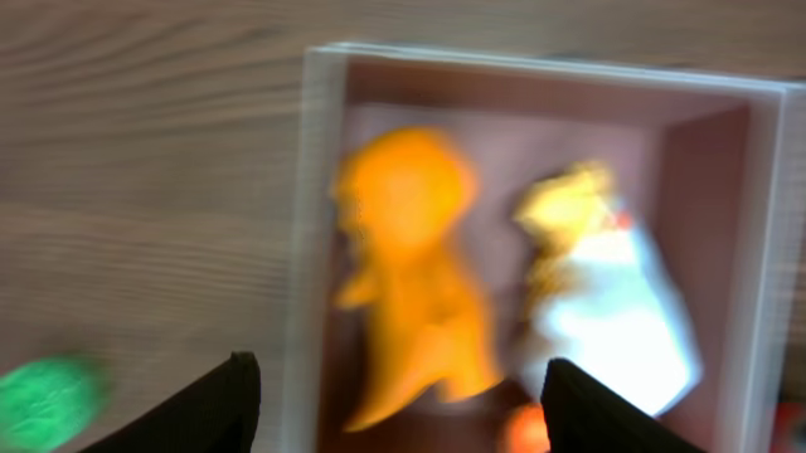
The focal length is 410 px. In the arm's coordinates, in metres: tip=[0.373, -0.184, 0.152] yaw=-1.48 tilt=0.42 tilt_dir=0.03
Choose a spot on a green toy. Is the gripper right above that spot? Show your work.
Green toy: at (54, 389)
Where the gripper would land: (396, 290)
Error right in the image ~ -0.195 m
Error up in the image ~ -0.065 m
Image right, in the arm's axes = (cos(yaw), sin(yaw)) = (cos(-1.48), sin(-1.48)) = (0.091, -0.996)
Image up, in the arm's axes = (-sin(yaw), cos(yaw)) = (0.996, 0.091)
Move = error right * image right + error up * image up = -0.195 * (0.091, -0.996) + (-0.065) * (0.996, 0.091) = (-0.082, 0.188) m
New position = tip + move = (0.373, -0.184) + (-0.082, 0.188) = (0.291, 0.004) m
Distance to move = sqrt((-0.082)**2 + 0.188**2) = 0.205 m
Lined up (within 0.02 m)? 0.205 >= 0.02, so no
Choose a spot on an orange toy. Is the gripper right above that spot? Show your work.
Orange toy: at (404, 194)
Where the gripper would land: (396, 290)
Error right in the image ~ 0.003 m
Error up in the image ~ 0.046 m
Image right, in the arm's axes = (cos(yaw), sin(yaw)) = (cos(-1.48), sin(-1.48)) = (0.091, -0.996)
Image up, in the arm's axes = (-sin(yaw), cos(yaw)) = (0.996, 0.091)
Move = error right * image right + error up * image up = 0.003 * (0.091, -0.996) + 0.046 * (0.996, 0.091) = (0.046, 0.001) m
New position = tip + move = (0.373, -0.184) + (0.046, 0.001) = (0.419, -0.183) m
Distance to move = sqrt(0.046**2 + 0.001**2) = 0.046 m
Lined up (within 0.02 m)? 0.046 >= 0.02, so no
